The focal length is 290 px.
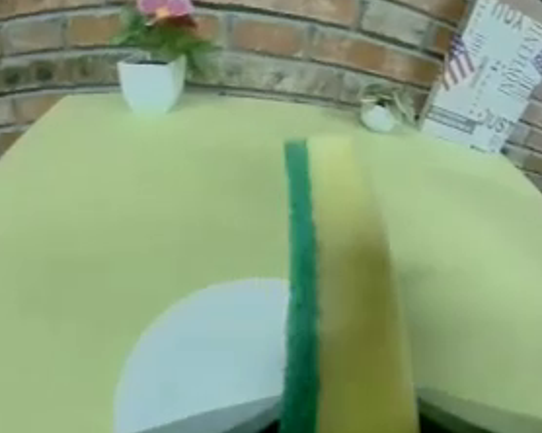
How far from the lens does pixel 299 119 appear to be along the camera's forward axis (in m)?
0.434

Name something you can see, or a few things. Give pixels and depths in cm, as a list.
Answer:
- white plate (186, 361): 15.4 cm

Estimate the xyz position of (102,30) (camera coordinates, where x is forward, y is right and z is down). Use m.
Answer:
(0.391, -0.255, -0.273)

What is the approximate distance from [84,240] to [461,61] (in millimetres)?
553

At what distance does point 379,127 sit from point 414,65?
14.8cm

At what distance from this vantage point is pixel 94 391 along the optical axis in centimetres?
14.4

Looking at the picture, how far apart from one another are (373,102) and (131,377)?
0.431 metres

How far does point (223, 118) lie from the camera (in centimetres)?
40.9

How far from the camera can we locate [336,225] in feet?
0.350

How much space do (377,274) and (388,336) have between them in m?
0.022

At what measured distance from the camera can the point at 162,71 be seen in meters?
0.355

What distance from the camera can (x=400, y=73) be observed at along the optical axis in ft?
1.496

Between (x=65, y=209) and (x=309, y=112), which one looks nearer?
(x=65, y=209)

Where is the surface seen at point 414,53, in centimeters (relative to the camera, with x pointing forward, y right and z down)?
(43.3, 22.8, -28.4)

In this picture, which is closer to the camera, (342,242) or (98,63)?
(342,242)

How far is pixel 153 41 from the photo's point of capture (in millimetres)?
330

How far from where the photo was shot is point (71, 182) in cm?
28.0
